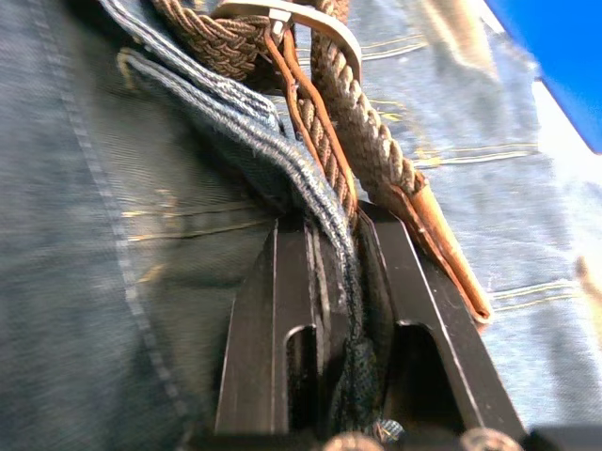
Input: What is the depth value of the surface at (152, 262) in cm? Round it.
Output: About 10 centimetres
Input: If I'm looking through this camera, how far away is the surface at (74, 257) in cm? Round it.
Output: About 9 centimetres
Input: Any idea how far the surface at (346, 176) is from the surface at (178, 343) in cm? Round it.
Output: About 6 centimetres
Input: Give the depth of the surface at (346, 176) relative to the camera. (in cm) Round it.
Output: About 8 centimetres
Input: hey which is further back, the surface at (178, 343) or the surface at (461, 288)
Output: The surface at (178, 343)
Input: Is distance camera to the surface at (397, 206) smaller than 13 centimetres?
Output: Yep
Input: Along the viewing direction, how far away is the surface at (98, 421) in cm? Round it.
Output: About 8 centimetres
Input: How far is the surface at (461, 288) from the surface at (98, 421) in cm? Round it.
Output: About 8 centimetres
